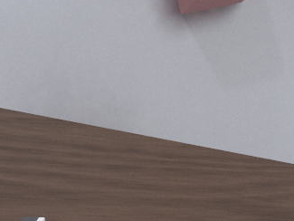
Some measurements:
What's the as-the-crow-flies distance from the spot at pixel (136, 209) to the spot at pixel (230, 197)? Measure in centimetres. It comes to 7.5 centimeters.
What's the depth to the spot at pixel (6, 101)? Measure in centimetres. 34.3 centimeters.
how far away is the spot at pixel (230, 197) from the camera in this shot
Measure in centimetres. 36.8 centimeters from the camera.
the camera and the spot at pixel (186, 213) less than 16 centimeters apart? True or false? false
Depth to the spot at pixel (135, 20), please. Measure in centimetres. The camera is 36.0 centimeters from the spot at pixel (135, 20).
